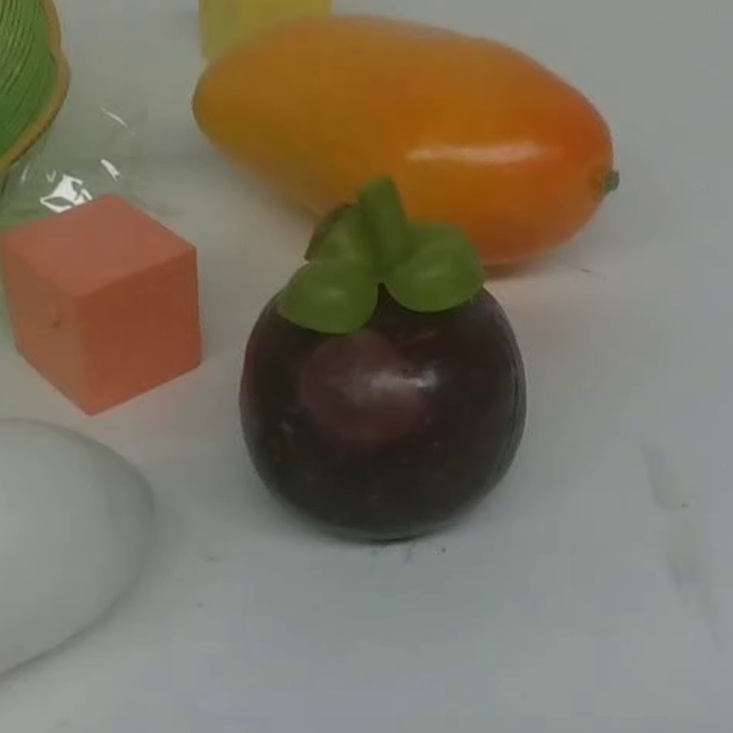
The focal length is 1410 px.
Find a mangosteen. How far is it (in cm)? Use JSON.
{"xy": [381, 410], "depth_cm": 28.6}
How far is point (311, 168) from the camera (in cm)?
38.5
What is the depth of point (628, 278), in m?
0.402
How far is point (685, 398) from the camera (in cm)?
36.0
